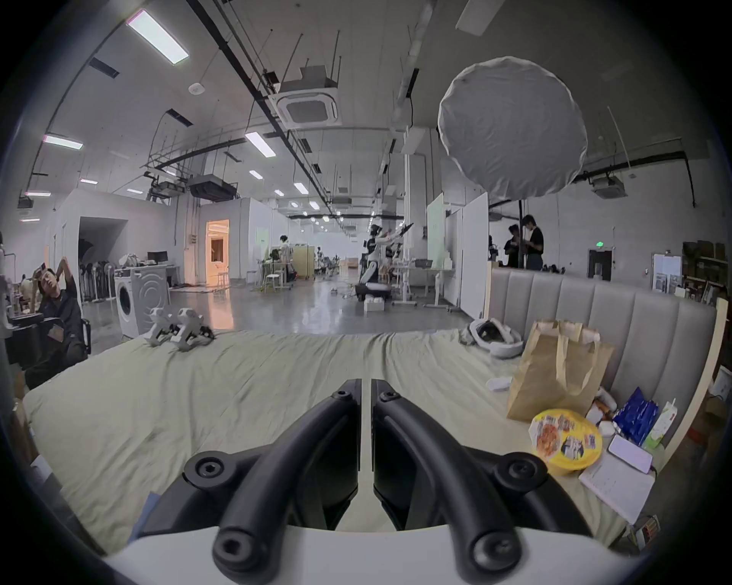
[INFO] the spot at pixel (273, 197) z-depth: 23.0 feet.
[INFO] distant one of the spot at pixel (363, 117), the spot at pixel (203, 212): The spot at pixel (203, 212).
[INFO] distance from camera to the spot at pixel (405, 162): 18.7 feet.
